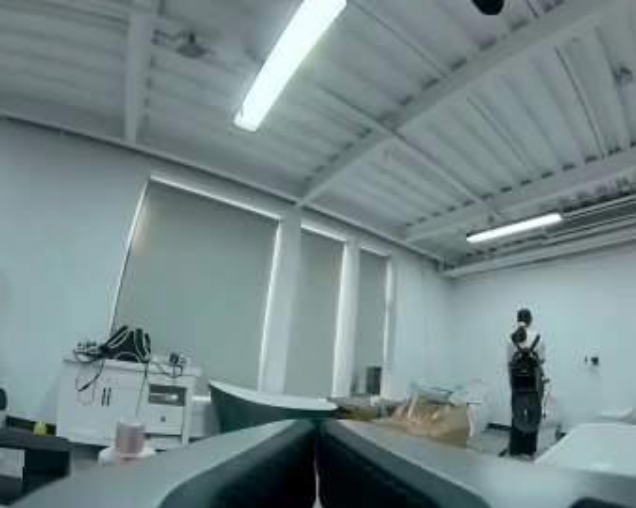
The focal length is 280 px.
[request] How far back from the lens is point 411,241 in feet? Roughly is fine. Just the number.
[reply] 15
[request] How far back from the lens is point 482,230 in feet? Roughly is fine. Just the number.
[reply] 13
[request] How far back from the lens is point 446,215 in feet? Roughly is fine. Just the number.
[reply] 13
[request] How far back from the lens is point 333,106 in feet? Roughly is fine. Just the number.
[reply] 8
